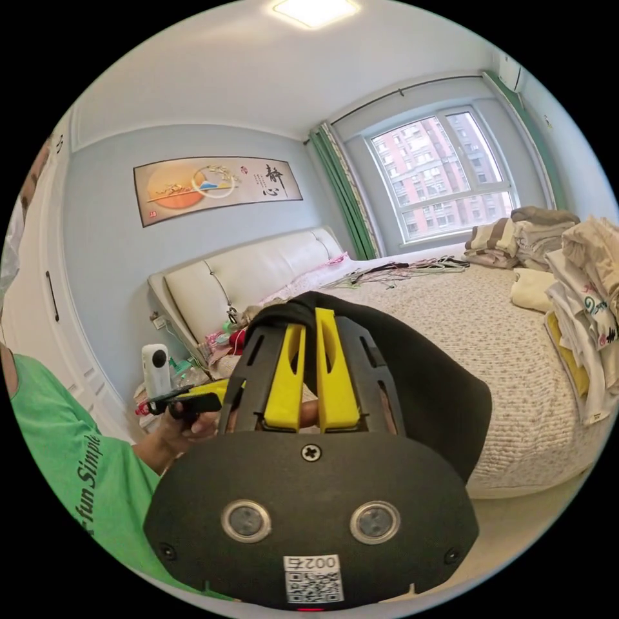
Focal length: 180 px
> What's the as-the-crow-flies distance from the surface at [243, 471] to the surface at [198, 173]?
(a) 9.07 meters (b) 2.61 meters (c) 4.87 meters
(b) 2.61 meters
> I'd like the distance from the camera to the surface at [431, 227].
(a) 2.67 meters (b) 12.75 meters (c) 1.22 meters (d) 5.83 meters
(a) 2.67 meters
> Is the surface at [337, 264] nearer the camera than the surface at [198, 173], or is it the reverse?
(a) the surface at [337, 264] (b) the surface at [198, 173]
(b) the surface at [198, 173]
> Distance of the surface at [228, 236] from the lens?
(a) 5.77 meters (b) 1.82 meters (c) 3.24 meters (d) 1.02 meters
(b) 1.82 meters
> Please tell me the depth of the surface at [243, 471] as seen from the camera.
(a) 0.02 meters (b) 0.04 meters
(b) 0.04 meters
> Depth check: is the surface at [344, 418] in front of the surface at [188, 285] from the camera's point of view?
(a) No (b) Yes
(b) Yes
